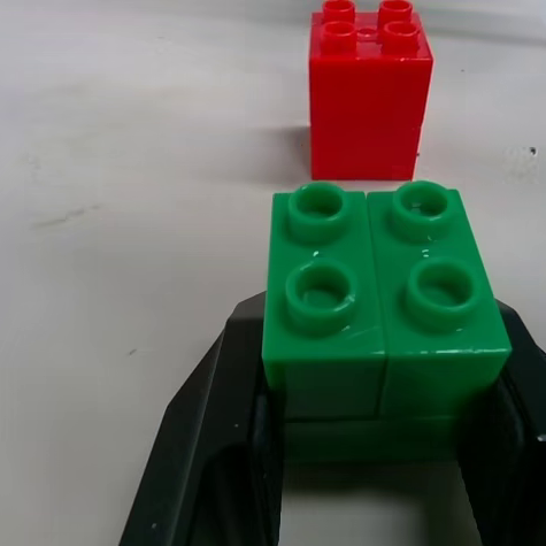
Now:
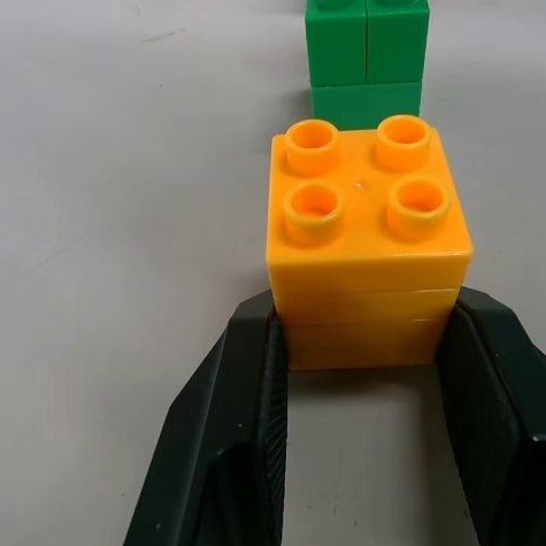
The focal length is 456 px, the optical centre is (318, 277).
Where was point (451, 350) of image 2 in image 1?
on the gripper
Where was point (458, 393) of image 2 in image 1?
on the gripper
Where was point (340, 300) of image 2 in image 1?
moved
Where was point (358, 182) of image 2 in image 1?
moved
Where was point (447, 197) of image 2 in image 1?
moved
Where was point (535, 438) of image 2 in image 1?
on the gripper
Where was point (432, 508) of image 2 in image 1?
out of view
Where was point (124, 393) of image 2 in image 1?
out of view
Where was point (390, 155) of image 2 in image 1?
moved
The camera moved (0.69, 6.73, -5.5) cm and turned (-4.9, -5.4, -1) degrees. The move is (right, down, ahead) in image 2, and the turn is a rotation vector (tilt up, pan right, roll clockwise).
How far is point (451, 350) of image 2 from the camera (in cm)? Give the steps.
Match in image 1: it moves with the camera, so can't triangulate
Depth ≈ 8.9 cm
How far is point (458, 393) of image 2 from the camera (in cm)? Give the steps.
Match in image 1: it moves with the camera, so can't triangulate
Depth ≈ 8.6 cm
